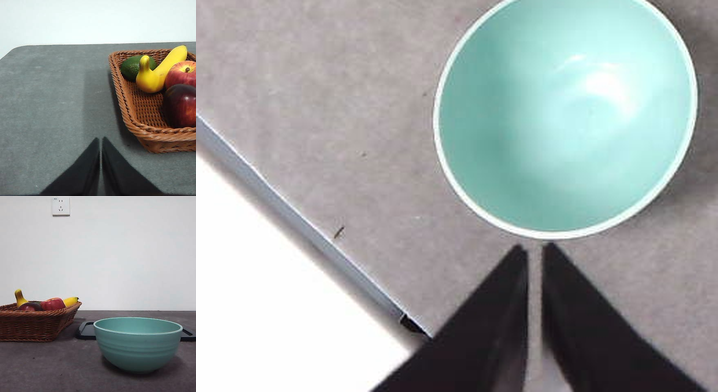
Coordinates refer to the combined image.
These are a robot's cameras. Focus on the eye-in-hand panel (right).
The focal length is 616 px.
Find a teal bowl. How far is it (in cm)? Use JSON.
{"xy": [565, 107], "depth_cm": 32.9}
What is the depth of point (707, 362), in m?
0.274
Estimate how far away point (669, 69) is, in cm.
29.1
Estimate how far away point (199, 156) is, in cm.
40.1
